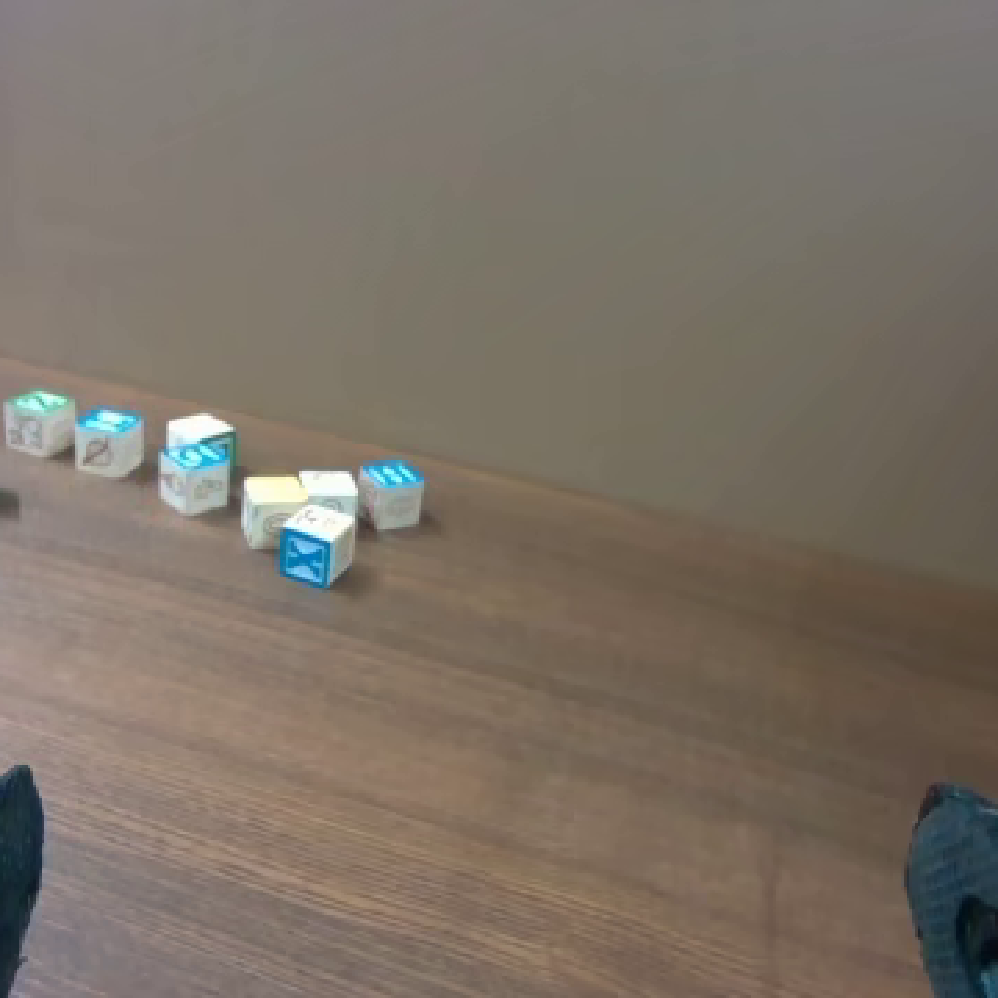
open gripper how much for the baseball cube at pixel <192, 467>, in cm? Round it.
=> 4 cm or so.
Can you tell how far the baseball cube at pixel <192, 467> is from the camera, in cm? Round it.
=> 52 cm or so.
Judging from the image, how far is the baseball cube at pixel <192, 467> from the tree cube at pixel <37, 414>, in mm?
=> roughly 115 mm
